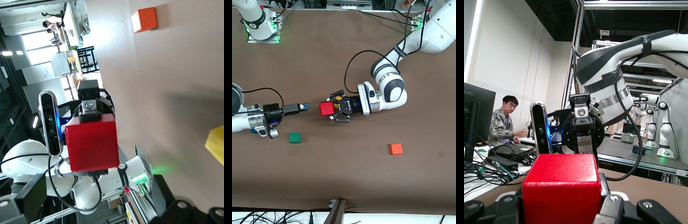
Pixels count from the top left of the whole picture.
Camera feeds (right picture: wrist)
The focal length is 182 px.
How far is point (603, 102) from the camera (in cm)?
43.3
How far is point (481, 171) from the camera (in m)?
0.79
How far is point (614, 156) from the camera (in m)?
1.88
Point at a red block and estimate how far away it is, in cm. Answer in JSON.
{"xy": [562, 189], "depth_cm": 10.7}
